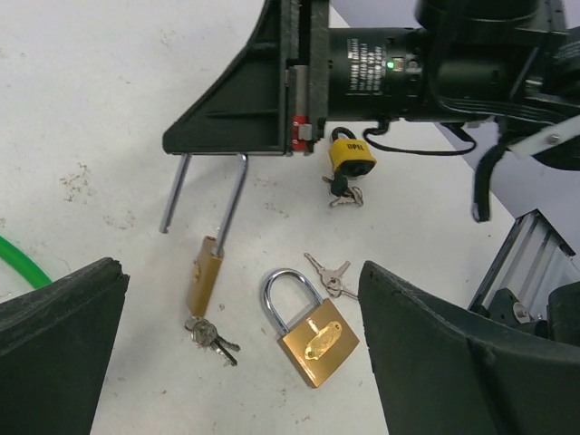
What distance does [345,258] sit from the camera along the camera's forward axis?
42.5 centimetres

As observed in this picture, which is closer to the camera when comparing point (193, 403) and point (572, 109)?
point (572, 109)

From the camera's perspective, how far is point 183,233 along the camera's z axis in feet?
1.11

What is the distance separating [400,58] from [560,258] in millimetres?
583

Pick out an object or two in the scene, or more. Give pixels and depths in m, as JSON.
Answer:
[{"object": "long-bar padlock", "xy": [203, 276], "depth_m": 0.306}, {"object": "small yellow lock", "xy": [351, 156], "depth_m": 0.459}]

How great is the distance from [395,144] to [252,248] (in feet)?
0.97

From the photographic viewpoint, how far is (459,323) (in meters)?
0.09

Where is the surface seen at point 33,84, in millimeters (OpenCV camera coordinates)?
(-226, -117, 323)

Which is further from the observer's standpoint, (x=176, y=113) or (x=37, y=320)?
(x=176, y=113)

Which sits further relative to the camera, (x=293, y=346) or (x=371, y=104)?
(x=293, y=346)

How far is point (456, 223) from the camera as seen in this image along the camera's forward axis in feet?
1.83

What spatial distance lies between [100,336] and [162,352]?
0.18 m

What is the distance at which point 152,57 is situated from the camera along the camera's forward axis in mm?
407

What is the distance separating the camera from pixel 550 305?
412 millimetres

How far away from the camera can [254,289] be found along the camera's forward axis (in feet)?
1.15

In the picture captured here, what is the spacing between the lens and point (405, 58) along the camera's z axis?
0.748ft

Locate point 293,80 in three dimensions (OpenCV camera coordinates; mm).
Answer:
(1, -77, 223)

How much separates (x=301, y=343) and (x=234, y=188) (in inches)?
6.22
